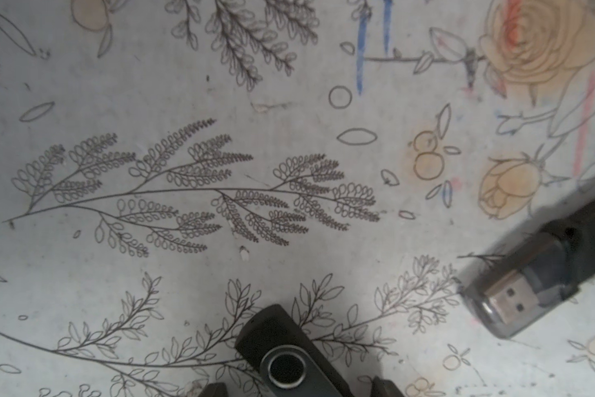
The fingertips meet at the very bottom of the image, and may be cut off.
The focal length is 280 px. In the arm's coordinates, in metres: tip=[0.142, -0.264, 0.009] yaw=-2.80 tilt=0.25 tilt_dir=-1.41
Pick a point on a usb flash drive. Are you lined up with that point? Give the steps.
Usb flash drive: at (306, 388)
Spot straight below the gripper: (292, 390)
Offset right in the picture ≈ 0.004 m
Offset up in the picture ≈ 0.008 m
Picture right, in the arm's axes = (cos(yaw), sin(yaw)) = (cos(-2.80), sin(-2.80)) = (-0.942, -0.335)
Picture up, in the arm's axes = (-sin(yaw), cos(yaw)) = (0.335, -0.942)
Move = offset right * picture right + offset up * picture up = 0.004 * (-0.942, -0.335) + 0.008 * (0.335, -0.942) = (-0.001, -0.009) m
New position = tip + move = (0.142, -0.264) + (-0.001, -0.009) = (0.141, -0.273) m
Distance to move = sqrt((-0.001)^2 + (-0.009)^2) = 0.009 m
Lined up (within 0.02 m)? 0.009 < 0.02, so yes
